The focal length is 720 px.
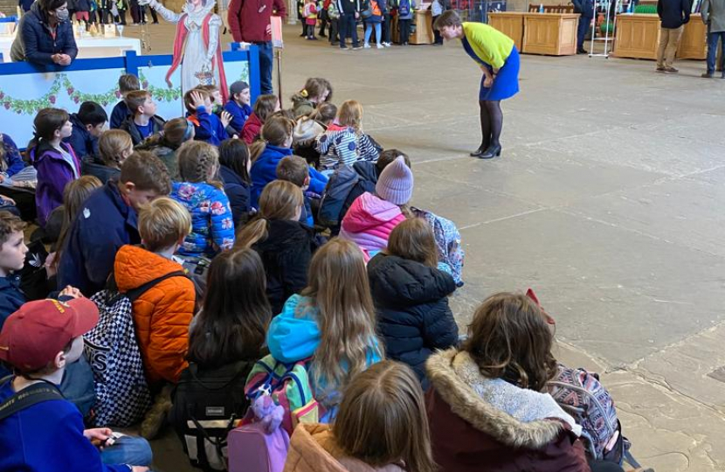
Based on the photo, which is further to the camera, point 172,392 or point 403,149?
point 403,149

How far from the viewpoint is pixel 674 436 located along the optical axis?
3246mm

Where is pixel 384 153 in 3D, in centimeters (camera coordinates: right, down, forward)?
(16, -59, 519)

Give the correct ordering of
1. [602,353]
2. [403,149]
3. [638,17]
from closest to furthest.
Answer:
[602,353], [403,149], [638,17]

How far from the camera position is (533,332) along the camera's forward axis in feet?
7.40

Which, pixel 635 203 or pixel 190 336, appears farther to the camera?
pixel 635 203

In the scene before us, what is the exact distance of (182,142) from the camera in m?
5.43

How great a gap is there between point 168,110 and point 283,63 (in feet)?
28.7

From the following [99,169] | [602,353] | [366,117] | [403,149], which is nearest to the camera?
[602,353]

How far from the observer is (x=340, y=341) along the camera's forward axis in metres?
2.64

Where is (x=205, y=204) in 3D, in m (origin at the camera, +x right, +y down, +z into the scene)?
(-0.94, -0.19, 4.32)

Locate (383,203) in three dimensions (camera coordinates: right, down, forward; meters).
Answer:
(0.12, -0.20, 4.32)

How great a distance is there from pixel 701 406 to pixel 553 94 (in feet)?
30.6

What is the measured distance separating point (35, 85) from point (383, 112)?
4.94 metres

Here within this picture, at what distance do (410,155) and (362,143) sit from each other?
7.01ft

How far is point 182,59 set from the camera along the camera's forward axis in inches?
344

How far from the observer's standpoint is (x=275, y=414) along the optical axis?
247 cm

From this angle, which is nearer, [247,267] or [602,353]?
[247,267]

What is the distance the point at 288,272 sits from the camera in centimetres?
377

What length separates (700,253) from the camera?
5312 mm

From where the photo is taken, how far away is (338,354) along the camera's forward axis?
2633 millimetres

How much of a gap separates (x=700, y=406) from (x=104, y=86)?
712cm

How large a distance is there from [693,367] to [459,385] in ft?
7.36
